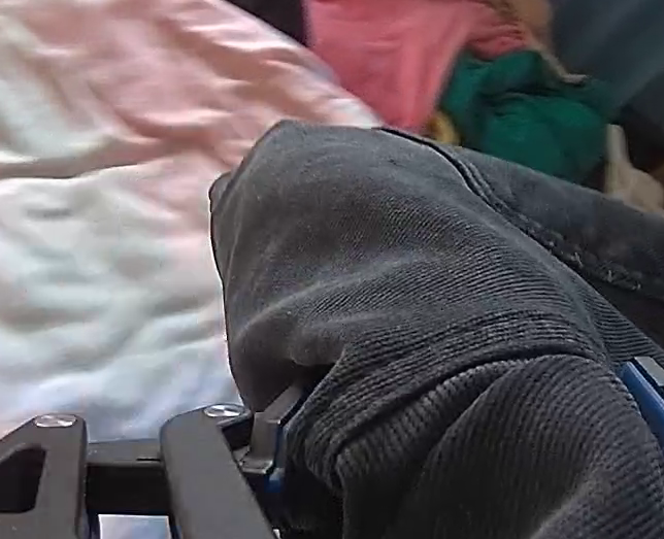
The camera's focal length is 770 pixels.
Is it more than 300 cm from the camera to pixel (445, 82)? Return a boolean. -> false
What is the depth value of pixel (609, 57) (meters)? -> 1.645 m
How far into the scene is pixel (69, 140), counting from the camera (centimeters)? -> 47.3 cm
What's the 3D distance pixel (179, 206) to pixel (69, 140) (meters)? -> 0.087 m
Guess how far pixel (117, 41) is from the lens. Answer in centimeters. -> 54.3 cm
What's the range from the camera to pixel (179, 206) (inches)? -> 20.2 in
